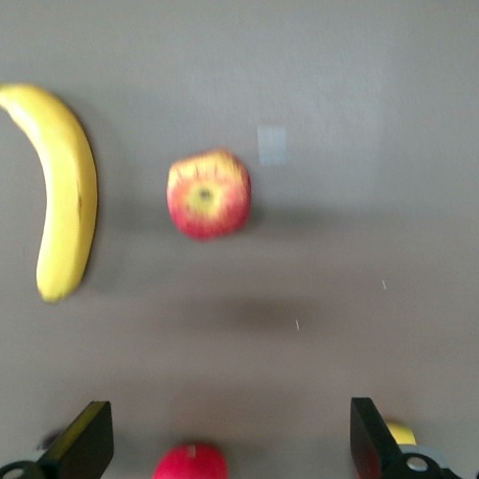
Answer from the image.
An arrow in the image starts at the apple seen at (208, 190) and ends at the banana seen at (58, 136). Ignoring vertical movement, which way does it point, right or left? left
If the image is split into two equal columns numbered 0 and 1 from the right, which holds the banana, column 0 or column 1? column 1
